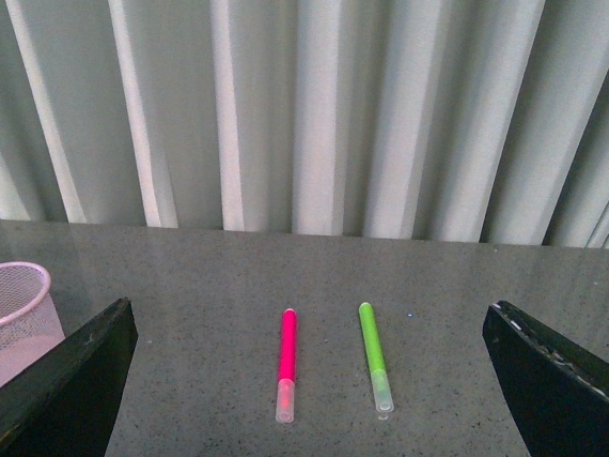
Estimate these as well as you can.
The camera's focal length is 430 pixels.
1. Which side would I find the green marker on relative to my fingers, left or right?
right
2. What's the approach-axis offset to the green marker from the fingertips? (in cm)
23.7
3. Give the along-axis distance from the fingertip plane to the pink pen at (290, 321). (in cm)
27.3
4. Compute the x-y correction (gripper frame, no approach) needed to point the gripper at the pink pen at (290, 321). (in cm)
1.6 to the right / 26.5 down
